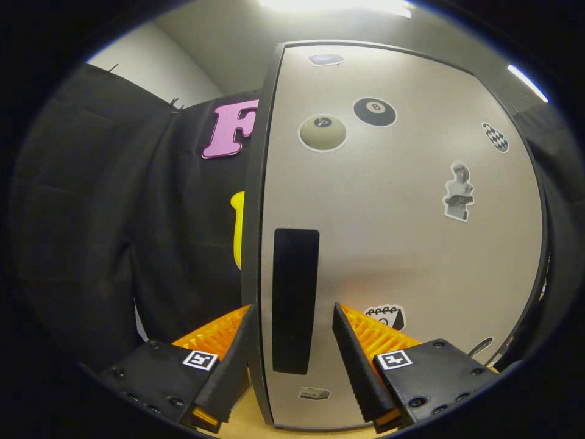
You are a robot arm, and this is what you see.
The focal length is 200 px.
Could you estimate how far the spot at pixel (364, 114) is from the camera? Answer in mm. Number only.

165

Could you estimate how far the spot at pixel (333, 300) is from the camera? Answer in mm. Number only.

140

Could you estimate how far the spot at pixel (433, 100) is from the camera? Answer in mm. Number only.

143

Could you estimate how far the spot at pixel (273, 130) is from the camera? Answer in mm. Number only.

181

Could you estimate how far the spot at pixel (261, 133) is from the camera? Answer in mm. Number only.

181

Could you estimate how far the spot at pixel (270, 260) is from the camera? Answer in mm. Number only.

158

